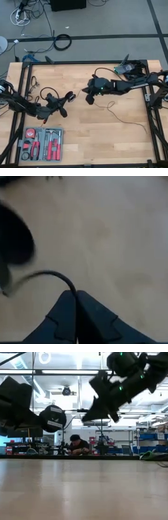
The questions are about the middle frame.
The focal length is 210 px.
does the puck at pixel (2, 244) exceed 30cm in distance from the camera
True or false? false
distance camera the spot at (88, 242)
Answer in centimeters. 31.1cm
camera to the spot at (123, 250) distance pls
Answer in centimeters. 29.7cm
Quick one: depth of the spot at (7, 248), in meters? 0.141m
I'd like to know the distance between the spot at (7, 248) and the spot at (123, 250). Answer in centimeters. 18.9cm
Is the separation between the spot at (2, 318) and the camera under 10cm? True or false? false
